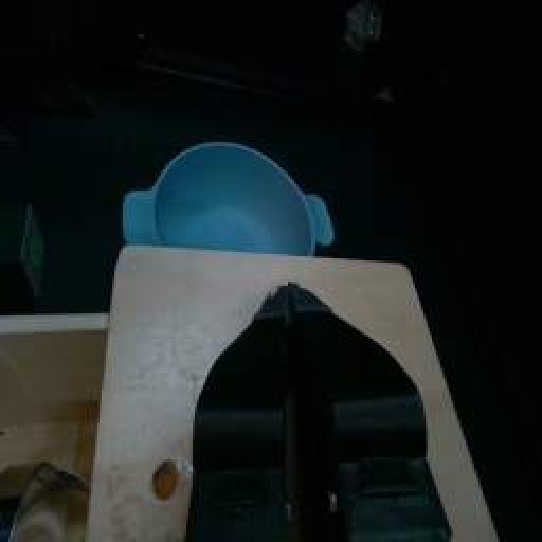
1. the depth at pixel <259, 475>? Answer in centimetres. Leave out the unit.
7.0
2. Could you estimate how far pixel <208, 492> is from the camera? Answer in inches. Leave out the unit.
2.7
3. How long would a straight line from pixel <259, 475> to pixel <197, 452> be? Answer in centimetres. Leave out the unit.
1.4
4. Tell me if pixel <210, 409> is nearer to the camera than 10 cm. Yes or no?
yes
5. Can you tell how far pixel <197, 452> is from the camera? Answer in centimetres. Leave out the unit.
7.0
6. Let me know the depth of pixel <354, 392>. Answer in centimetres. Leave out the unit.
7.5
